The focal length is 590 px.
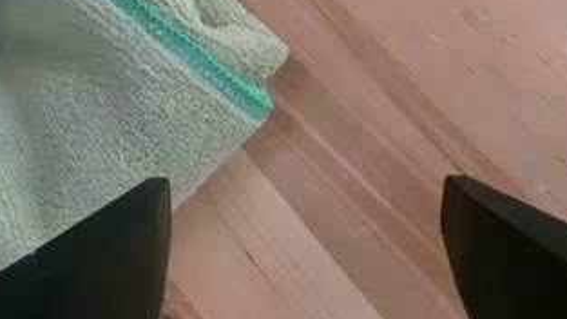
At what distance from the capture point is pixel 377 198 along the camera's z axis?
0.18 meters

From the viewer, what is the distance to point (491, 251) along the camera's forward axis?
0.295 feet

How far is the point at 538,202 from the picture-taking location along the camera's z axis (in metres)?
0.17

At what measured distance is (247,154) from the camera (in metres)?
0.19

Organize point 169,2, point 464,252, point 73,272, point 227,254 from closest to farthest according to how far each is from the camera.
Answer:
point 73,272
point 464,252
point 169,2
point 227,254

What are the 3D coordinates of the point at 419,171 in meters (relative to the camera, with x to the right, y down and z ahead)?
(0.040, 0.003, 0.177)

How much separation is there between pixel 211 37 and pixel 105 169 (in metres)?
0.05

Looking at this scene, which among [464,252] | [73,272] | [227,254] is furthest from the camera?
[227,254]

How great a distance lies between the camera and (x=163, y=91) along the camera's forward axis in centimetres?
17.2

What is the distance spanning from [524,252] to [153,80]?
0.12 metres

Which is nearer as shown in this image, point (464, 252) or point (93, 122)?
point (464, 252)

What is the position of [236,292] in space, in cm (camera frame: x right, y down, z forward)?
(-1.5, 4.1, 18.8)

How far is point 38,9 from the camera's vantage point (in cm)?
17.3

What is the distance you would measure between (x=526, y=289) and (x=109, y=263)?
5.5 centimetres

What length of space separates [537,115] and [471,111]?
0.02m

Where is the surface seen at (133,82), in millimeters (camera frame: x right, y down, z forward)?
(-45, -23, 172)

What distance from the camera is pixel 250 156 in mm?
190

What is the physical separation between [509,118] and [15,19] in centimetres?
15.3

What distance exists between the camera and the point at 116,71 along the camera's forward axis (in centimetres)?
17.3

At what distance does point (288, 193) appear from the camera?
18.6 centimetres

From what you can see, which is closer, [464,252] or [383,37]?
[464,252]

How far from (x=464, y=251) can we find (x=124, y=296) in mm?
54

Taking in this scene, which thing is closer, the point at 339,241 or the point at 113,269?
the point at 113,269
